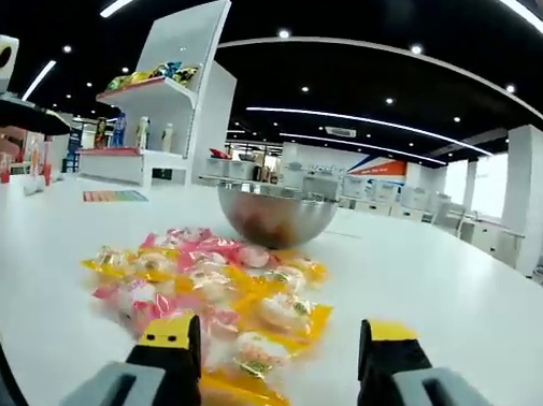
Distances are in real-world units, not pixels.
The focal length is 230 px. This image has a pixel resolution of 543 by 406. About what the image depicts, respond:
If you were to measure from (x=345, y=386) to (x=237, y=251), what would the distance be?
192 mm

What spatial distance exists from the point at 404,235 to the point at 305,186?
1860mm

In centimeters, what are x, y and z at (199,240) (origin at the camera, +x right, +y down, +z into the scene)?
(-10.5, 5.3, 31.4)

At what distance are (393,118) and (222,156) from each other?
4112mm

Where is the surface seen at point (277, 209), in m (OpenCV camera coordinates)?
(0.008, 0.009, 0.285)

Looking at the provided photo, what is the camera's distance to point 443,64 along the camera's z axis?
5.999 feet

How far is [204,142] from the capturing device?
316.7 centimetres

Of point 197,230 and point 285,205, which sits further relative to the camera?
point 197,230

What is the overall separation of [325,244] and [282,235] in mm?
146

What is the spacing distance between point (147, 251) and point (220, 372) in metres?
0.180

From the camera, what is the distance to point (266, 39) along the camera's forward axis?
8.158 feet

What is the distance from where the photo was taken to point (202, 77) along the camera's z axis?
116.6cm

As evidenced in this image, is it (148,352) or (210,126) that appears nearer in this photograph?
(148,352)

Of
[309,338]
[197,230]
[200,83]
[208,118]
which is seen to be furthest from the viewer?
[208,118]

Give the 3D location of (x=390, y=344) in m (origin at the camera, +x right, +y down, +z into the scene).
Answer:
(0.046, 0.055, 0.066)

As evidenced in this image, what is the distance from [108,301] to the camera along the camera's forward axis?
132mm

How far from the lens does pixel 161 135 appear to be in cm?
119.6

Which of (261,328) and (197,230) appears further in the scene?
(197,230)

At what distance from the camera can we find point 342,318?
179mm

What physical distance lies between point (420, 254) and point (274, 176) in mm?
2396

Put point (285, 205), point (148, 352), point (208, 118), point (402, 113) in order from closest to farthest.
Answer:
1. point (148, 352)
2. point (285, 205)
3. point (208, 118)
4. point (402, 113)

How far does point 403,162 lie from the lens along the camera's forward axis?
524.9 centimetres

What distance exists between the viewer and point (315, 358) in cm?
12.7
